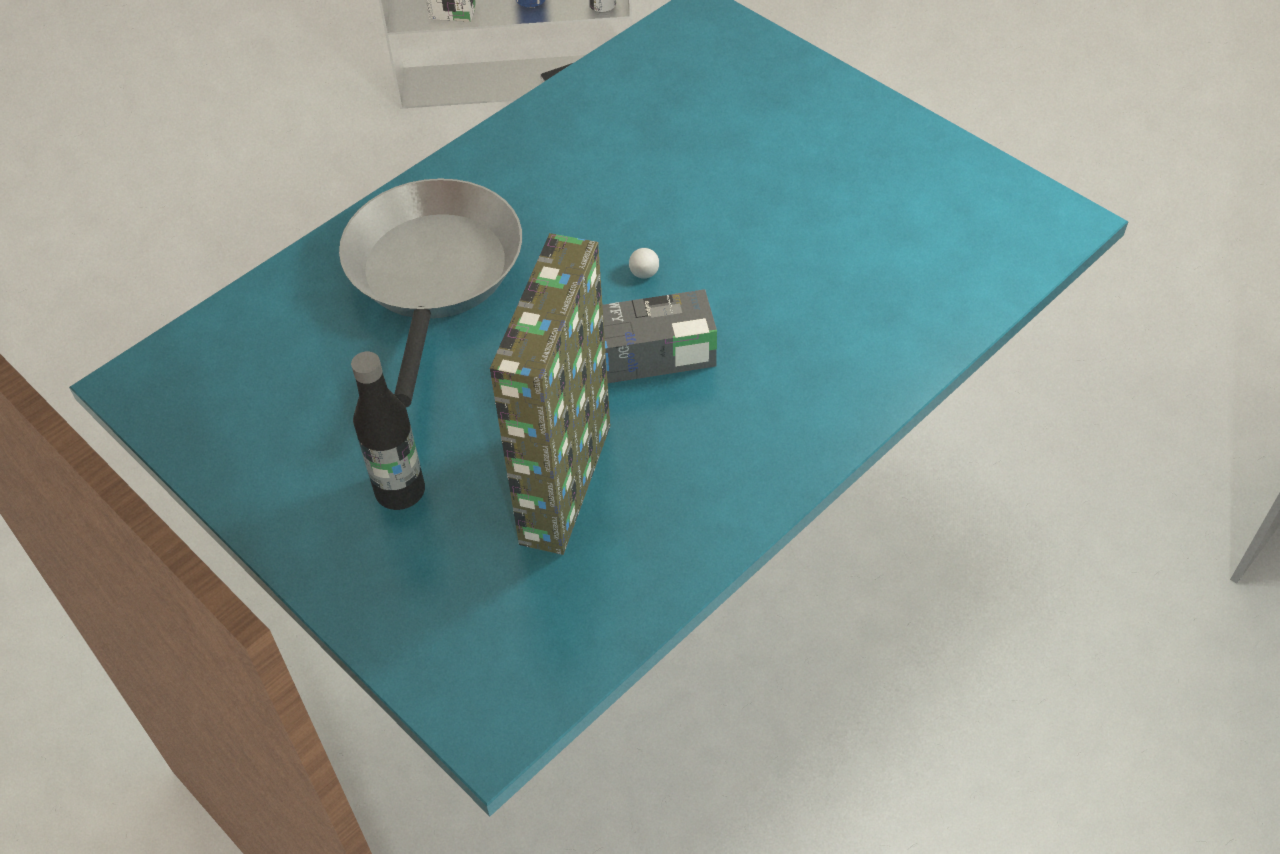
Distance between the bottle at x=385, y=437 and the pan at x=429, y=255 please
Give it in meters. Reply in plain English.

Somewhere around 0.43 m.

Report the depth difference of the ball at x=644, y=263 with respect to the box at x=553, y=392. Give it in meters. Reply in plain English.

Looks like 0.43 m.

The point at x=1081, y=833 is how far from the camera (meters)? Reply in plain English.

It's about 2.37 m away.

